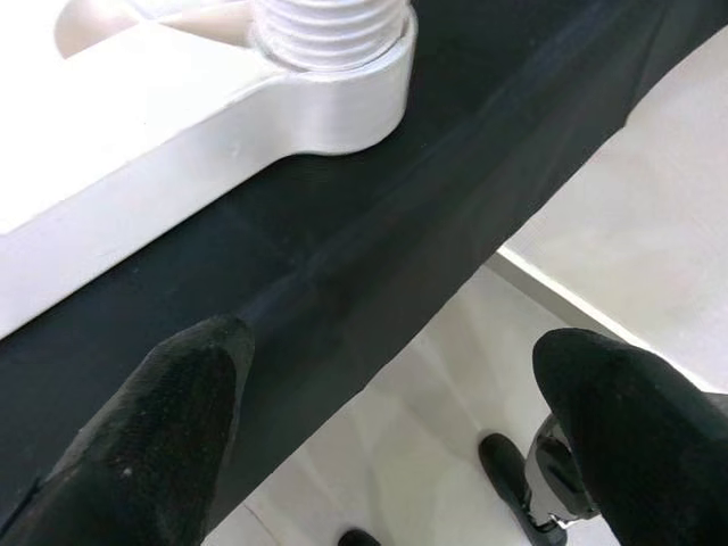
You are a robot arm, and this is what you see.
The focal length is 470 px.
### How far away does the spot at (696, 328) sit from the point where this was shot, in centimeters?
around 72.3 cm

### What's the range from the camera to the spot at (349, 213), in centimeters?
around 17.8 cm

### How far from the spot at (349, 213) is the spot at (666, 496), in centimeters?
around 13.5 cm

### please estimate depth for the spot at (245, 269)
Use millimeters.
around 166 mm

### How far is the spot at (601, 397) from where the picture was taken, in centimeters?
around 7.8 cm

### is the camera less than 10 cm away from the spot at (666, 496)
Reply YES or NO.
YES

